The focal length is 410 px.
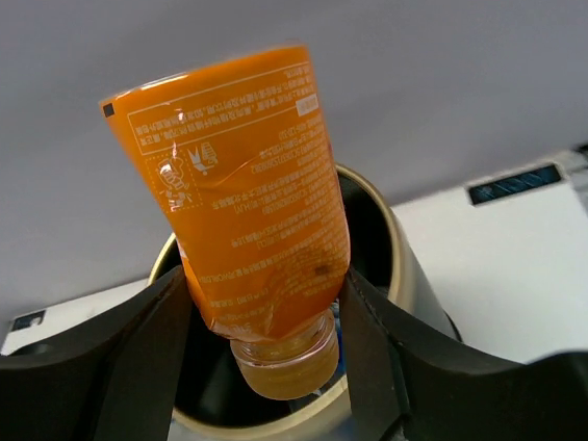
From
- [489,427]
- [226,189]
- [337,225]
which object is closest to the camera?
[489,427]

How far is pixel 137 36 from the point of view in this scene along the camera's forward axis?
0.405m

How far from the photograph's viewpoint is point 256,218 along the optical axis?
110 millimetres

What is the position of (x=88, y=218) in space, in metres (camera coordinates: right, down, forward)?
(-0.323, -0.002, 0.633)

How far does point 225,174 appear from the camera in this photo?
10.4 cm

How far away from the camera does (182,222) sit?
111 mm

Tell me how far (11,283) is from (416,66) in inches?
32.72

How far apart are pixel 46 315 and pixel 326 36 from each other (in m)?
0.823

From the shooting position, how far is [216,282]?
0.380 feet

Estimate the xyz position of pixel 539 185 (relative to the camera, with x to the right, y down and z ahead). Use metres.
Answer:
(0.315, -0.044, 0.526)

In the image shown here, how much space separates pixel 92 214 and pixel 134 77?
27.4 cm

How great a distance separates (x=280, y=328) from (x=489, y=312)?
41.8 cm

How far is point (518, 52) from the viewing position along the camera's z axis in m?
0.430

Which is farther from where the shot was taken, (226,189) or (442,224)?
(442,224)

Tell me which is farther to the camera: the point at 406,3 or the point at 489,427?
the point at 406,3

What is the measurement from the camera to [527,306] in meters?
0.454

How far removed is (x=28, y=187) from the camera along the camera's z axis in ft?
1.874

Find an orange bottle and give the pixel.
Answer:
(243, 205)
